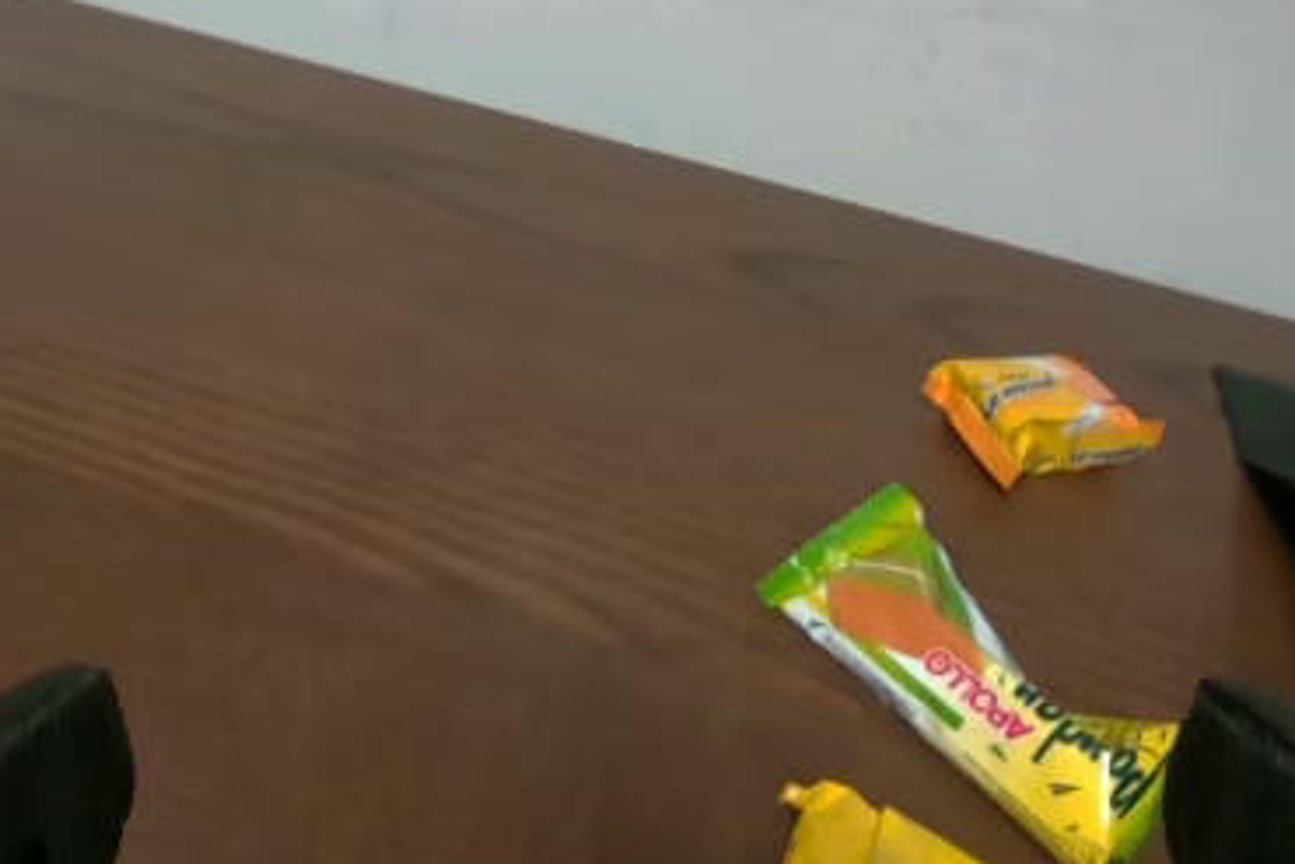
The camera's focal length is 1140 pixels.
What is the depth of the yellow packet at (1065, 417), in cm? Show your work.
Real size ≈ 7.2 cm
Edge pixels: (952, 424), (1137, 413)
Size in pixels = √((1137 − 952)² + (424 − 413)²) = 185 px
Depth = focal length × real size / size in pixels = 1140 × 7.2 / 185 = 44.4 cm
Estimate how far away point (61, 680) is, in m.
0.088
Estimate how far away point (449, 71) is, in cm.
66.8
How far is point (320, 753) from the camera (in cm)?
27.6
